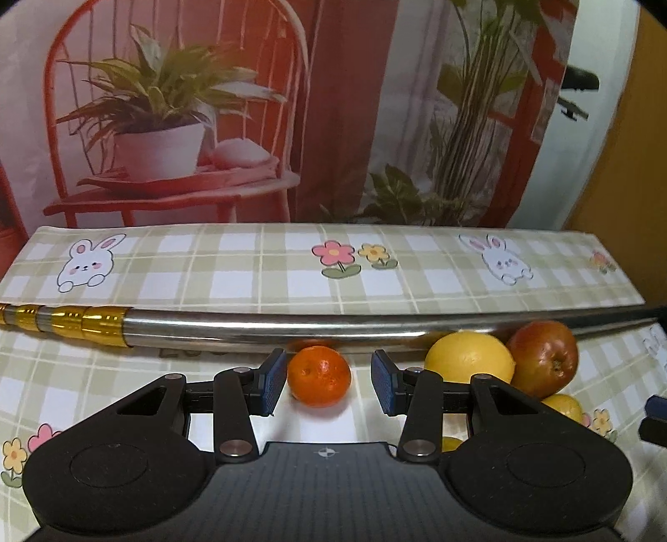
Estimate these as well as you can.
1. The red-brown apple located at column 543, row 359 is how far from the yellow lemon located at column 469, row 355 in millimeters? No need to be exact.
57 mm
2. What distance separates the red-brown apple located at column 543, row 359 from the camera in millimeters? No need to be exact.
172 mm
3. Could you estimate how far the yellow lemon located at column 469, row 355 is from the camera in millimeters? No need to be exact.
180 mm
4. Is the gap between the camera and the steel rod located at column 292, row 327 smaller than 100 mm? Answer yes or no.
no
5. Need to know if the spot at column 471, row 68 is further from the camera than the small tangerine located at column 319, row 376. Answer yes or no.
yes
6. Depth estimate for the printed backdrop located at column 334, row 103, please. Use millimeters. No need to be exact.
442 mm
7. Along the viewing direction, how far away is the spot at column 437, row 56 in millimeters? No need to be exact.
391 mm
